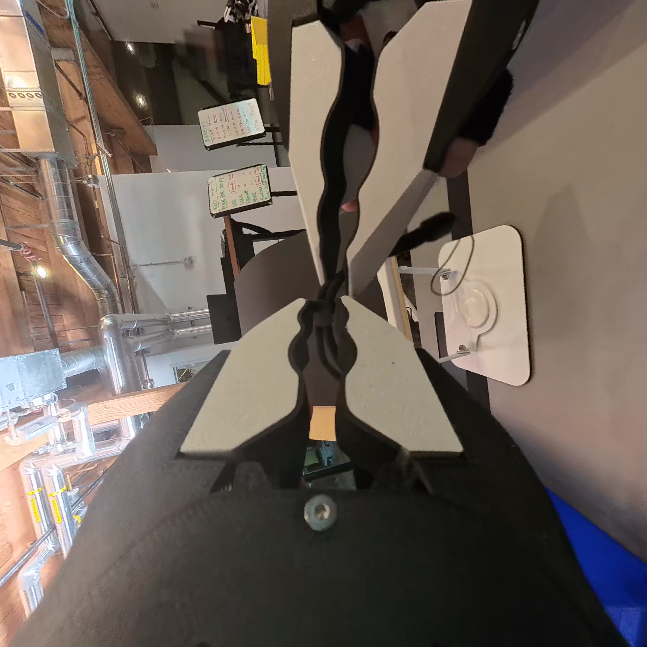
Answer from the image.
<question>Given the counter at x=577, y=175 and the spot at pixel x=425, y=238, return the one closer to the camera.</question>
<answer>the spot at pixel x=425, y=238</answer>
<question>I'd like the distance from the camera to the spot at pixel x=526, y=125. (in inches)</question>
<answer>approx. 13 in</answer>
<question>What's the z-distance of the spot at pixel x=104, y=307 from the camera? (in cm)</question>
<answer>approx. 305 cm</answer>
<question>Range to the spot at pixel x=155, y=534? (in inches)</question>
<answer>approx. 2 in</answer>
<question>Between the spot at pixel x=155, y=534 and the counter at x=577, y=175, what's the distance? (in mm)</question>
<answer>approx. 419 mm</answer>
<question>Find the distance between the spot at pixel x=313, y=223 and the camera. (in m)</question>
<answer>approx. 0.13 m</answer>
